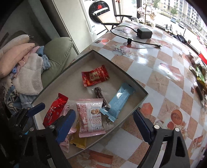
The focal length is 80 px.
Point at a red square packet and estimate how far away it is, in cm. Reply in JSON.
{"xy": [95, 76], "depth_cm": 20.3}
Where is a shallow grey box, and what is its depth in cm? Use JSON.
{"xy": [120, 72], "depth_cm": 19.2}
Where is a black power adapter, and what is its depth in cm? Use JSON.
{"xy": [144, 33], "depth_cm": 25.2}
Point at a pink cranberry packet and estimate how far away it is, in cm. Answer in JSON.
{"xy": [90, 116], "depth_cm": 14.5}
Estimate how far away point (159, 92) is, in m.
0.176
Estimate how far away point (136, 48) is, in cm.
25.4
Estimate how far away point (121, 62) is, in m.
0.234
